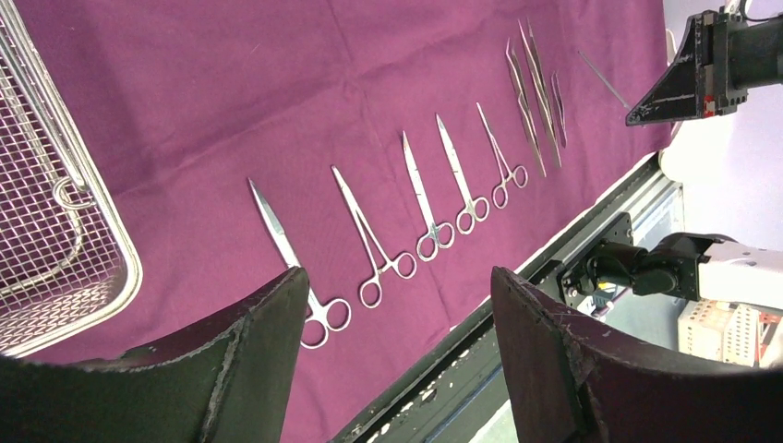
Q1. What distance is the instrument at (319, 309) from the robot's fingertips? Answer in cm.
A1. About 22.4 centimeters.

